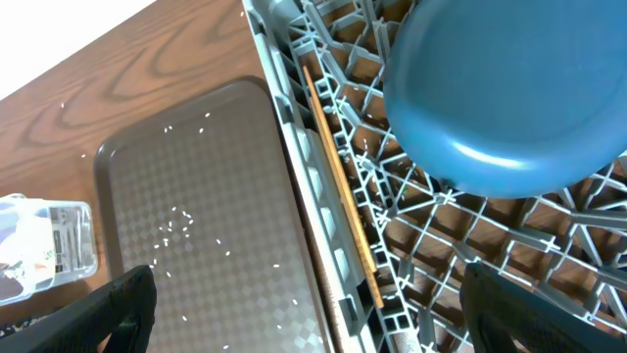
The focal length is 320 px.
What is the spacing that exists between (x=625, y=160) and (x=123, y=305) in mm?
382

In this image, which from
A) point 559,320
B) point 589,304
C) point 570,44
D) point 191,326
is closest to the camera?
point 559,320

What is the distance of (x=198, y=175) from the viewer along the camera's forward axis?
42.7 cm

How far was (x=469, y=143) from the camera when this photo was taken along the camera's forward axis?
234mm

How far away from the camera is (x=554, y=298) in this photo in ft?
0.915

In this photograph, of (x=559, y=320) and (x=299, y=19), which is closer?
(x=559, y=320)

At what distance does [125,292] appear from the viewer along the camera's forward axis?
0.248ft

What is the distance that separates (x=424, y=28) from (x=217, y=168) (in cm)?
29.2

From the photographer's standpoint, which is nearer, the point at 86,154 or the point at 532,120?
the point at 532,120

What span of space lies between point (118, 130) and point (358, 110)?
0.368 metres

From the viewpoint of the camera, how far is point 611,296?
0.272m

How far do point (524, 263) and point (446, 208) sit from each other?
0.287ft

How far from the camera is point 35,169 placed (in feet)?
1.756

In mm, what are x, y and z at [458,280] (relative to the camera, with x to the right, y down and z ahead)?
(42, 30, 89)

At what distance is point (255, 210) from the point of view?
397 mm

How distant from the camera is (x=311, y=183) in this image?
28.1 centimetres

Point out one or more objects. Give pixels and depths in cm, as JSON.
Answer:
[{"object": "thin wooden stick", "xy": [343, 186], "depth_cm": 33.9}, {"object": "dark-blue plate", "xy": [509, 88], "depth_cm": 22.5}]

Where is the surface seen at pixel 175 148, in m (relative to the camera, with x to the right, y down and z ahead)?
(-0.188, -0.037, 0.443)
